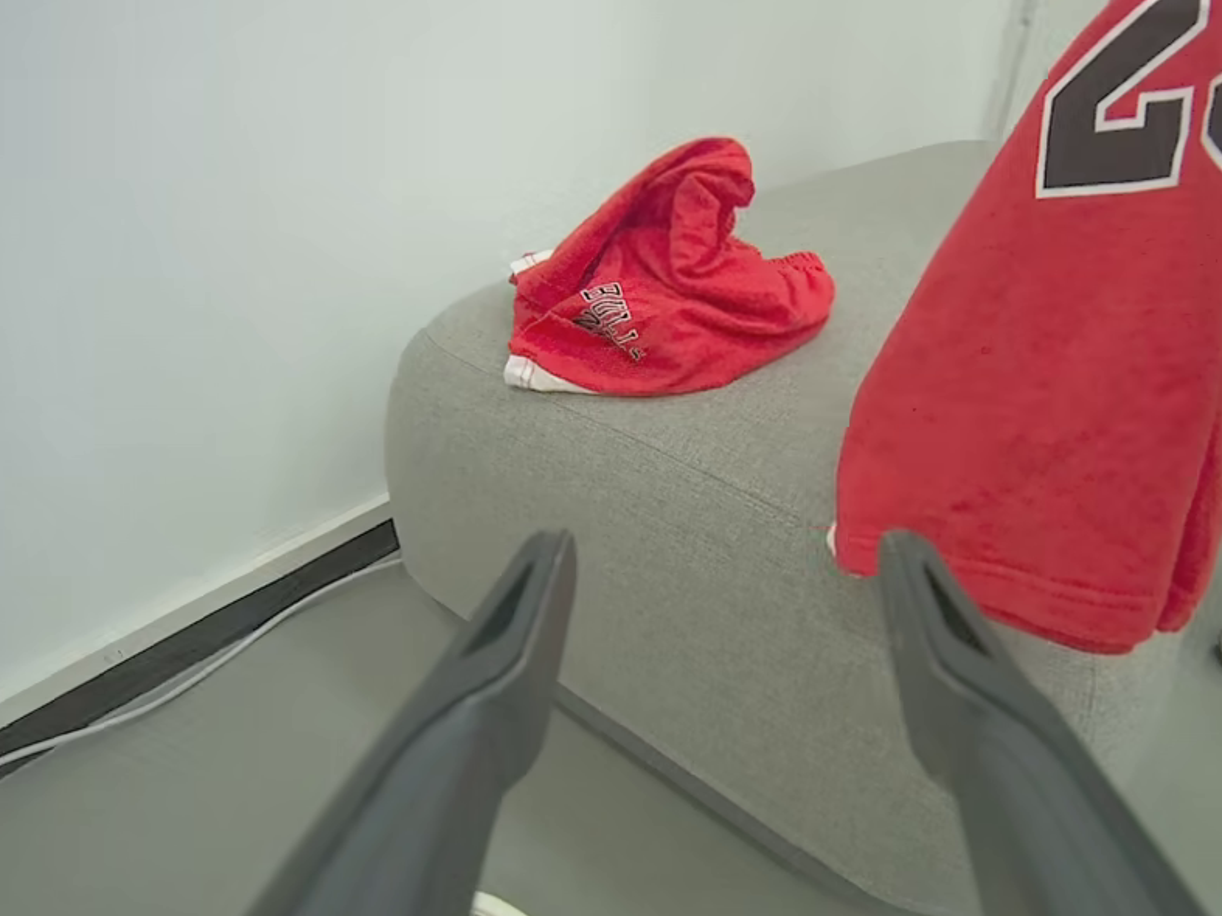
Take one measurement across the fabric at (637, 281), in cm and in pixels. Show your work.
Actual span ≈ 12.3 cm
Edge pixels: (592, 215), (709, 387)
Span in pixels = √((709 − 592)² + (387 − 215)²) = 208 px
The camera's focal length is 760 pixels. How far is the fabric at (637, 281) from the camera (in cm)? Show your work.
Depth = focal length × actual span ÷ span in pixels = 760 × 12.3 ÷ 208 = 44.9 cm
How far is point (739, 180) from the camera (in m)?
0.419
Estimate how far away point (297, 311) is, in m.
0.593
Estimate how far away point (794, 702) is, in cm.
38.8
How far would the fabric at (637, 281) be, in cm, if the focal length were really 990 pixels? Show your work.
Depth = focal length × actual span ÷ span in pixels = 990 × 12.3 ÷ 208 = 58.5 cm
